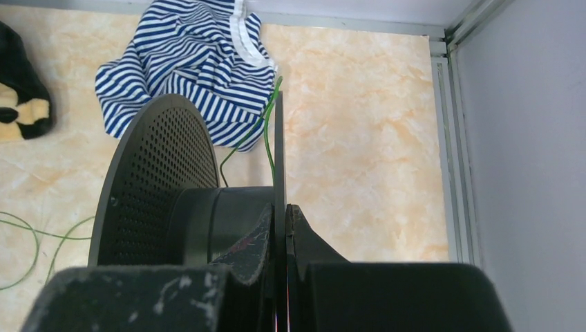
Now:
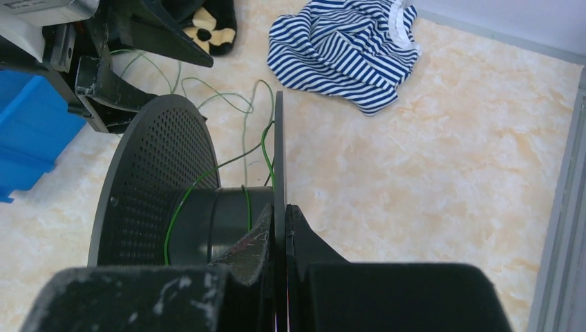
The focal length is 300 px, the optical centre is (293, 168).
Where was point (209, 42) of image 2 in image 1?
[17, 123]
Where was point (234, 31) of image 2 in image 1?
[46, 100]
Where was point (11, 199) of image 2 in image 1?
out of view
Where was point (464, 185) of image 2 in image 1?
[362, 191]
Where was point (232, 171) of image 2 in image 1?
hidden
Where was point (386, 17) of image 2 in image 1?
[228, 35]
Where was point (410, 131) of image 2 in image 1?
[294, 154]
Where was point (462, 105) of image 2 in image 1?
[336, 108]
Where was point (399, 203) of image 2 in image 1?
hidden
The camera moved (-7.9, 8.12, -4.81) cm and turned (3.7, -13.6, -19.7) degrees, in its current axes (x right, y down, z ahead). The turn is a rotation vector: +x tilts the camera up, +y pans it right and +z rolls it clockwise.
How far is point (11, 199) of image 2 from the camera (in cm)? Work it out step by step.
In image 1: out of view, so can't triangulate
Estimated depth: about 43.3 cm
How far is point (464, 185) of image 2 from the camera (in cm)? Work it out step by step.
In image 1: (362, 191)
Lens distortion: small
Without the rotation = (362, 191) rotated by (-3.7, 13.6, 19.7) degrees = (426, 250)
Disparity in y = 250 - 185 = 65 px
Pixels from centre = 250 - 168 = 82 px
Depth = (focal length * move down - pixels from centre * move ahead) / disparity = (300 * 8.12 - 82 * (-4.81)) / 65 = (2436 - (-394.42)) / 65 = 2830.42 / 65 = 43.5 cm
